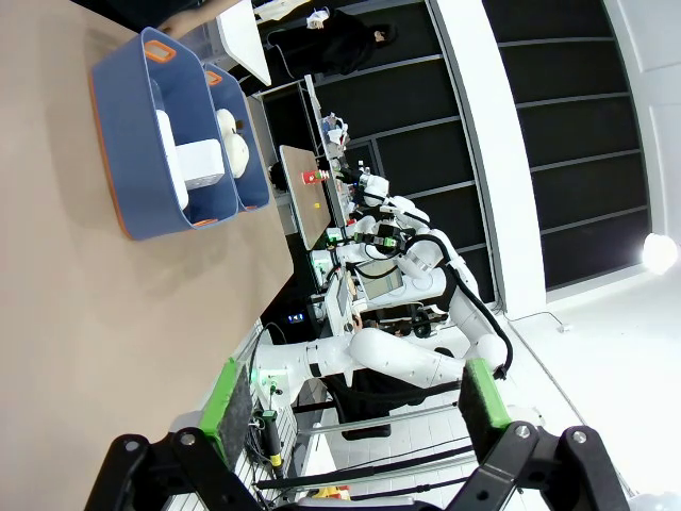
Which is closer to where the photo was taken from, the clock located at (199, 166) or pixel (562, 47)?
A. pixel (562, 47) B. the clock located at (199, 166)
B. the clock located at (199, 166)
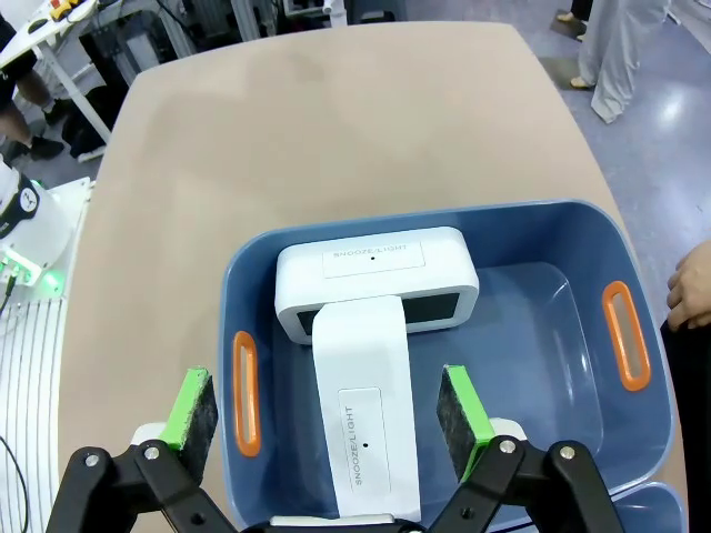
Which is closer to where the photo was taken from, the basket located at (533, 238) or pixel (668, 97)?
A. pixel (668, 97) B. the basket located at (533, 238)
B. the basket located at (533, 238)
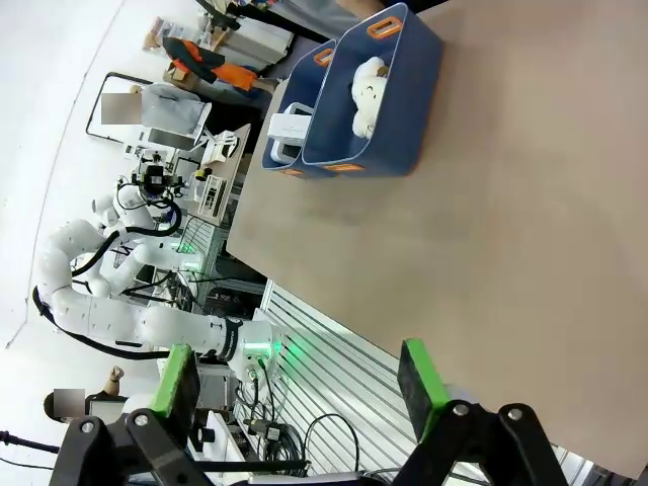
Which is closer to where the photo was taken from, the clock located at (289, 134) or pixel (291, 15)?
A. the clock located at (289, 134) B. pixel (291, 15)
A. the clock located at (289, 134)
